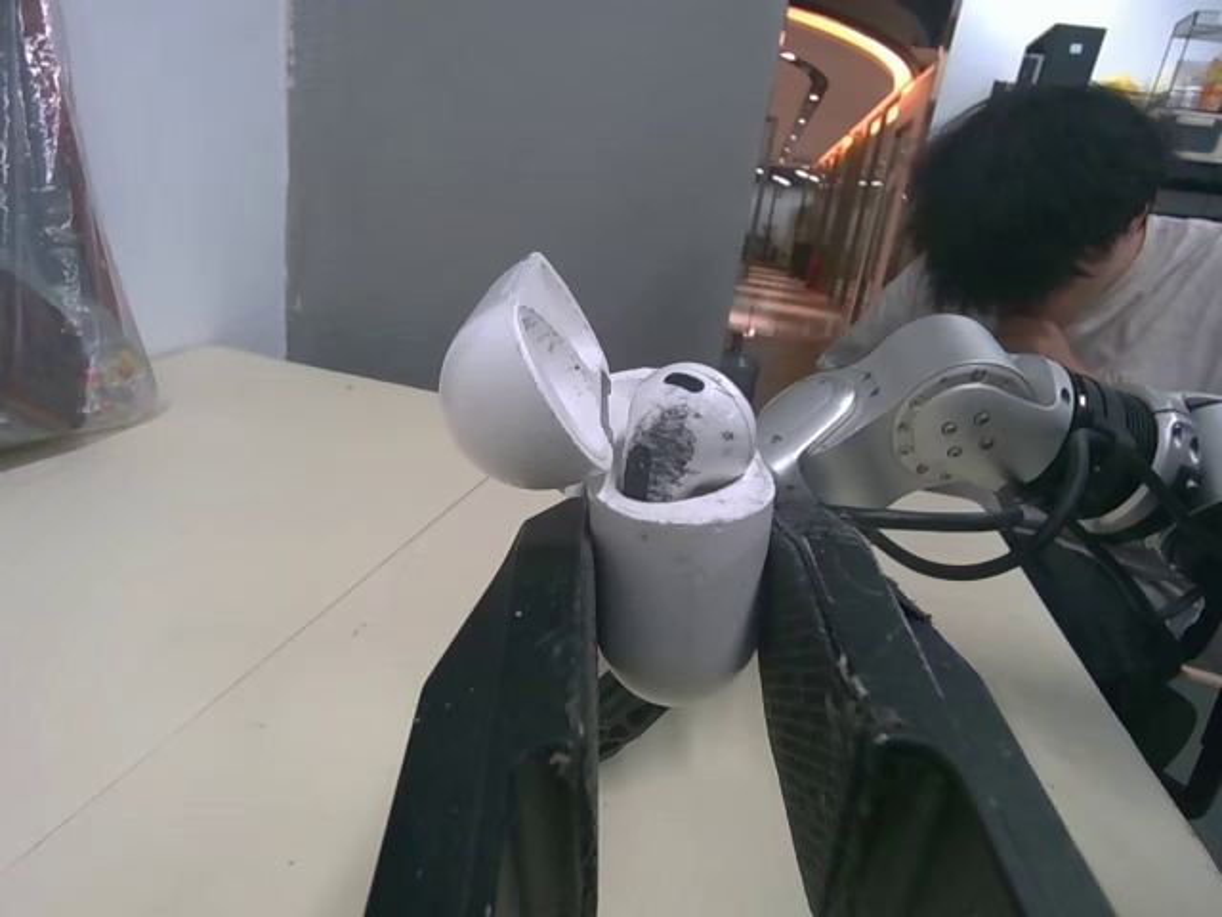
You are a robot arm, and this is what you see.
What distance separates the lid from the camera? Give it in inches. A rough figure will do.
3 in.
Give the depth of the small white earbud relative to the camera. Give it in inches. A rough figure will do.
3 in.
